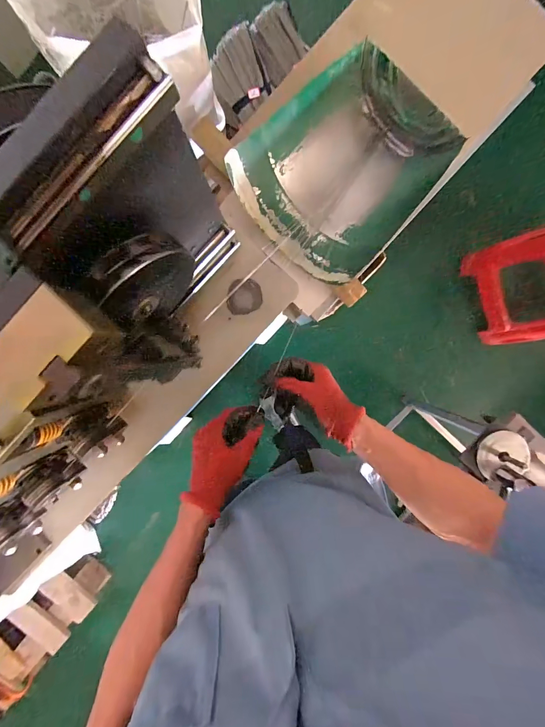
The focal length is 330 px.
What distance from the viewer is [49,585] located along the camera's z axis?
1156mm

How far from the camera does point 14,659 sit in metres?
1.178

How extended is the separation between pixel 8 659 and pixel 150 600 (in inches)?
54.82

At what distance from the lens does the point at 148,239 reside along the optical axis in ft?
1.141

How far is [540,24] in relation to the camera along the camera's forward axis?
27.29 inches

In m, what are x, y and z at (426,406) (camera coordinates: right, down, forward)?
(0.611, 0.173, 1.320)

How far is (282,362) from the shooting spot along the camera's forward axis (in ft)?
1.545

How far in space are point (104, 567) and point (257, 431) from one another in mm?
1265

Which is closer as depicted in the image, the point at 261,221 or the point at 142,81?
the point at 142,81

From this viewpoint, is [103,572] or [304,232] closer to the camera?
[304,232]

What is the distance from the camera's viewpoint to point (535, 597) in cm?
20.4

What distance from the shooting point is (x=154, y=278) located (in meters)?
0.390

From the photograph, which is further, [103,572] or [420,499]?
[103,572]

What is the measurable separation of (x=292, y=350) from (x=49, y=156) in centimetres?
118.3

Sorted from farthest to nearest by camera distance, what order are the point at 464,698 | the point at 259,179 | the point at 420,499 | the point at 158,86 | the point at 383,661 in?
the point at 259,179, the point at 420,499, the point at 158,86, the point at 383,661, the point at 464,698

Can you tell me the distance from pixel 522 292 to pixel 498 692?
117.2 centimetres

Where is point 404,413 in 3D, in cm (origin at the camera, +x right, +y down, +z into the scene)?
(48.9, 18.3, 122.5)

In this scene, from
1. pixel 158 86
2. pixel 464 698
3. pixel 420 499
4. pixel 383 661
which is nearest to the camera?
pixel 464 698

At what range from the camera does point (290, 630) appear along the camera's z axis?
218 mm

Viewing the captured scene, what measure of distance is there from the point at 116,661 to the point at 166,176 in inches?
22.89

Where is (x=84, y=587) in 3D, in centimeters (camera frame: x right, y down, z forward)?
(-69.5, 82.9, 122.7)

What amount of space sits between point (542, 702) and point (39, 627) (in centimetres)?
161.4

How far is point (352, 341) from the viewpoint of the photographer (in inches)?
54.22
